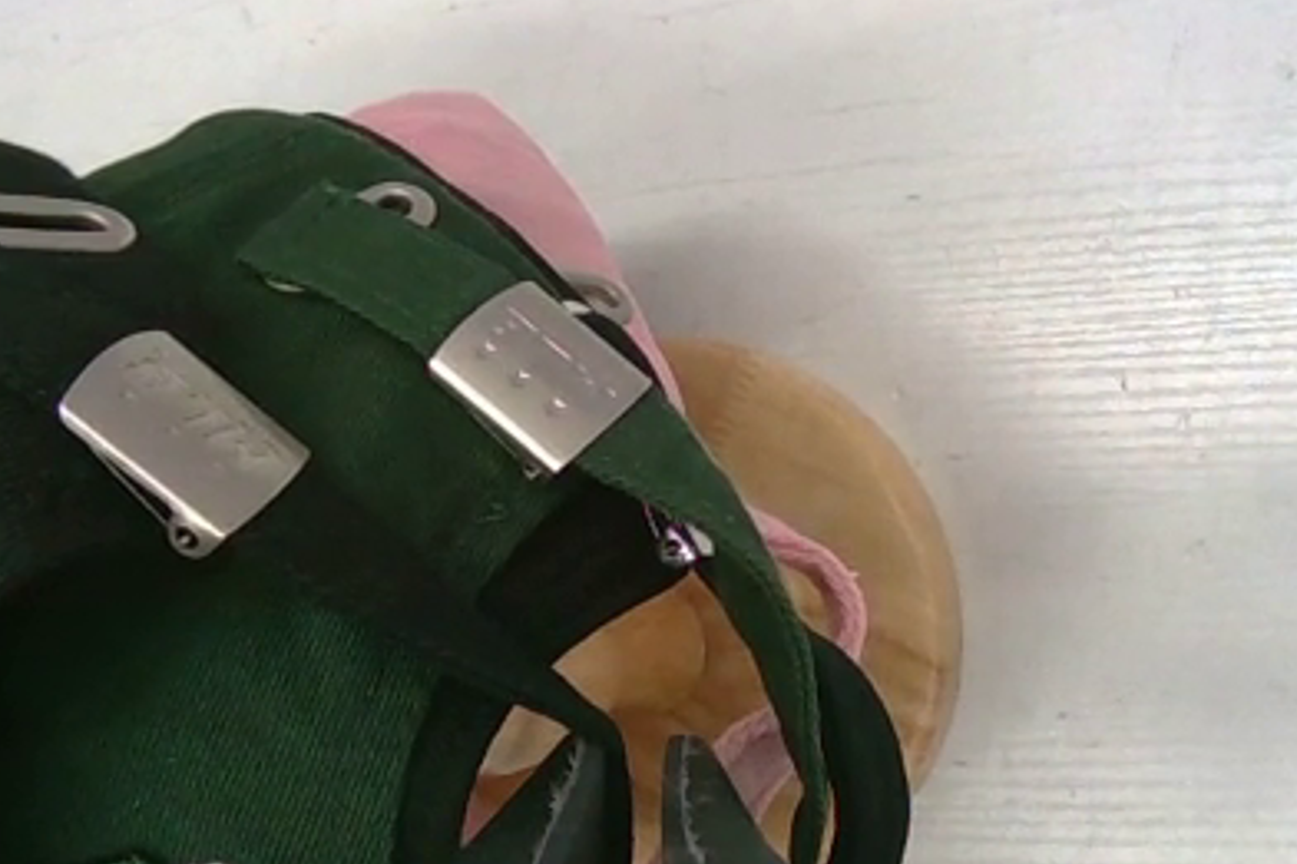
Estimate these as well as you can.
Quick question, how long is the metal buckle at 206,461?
2.4 centimeters

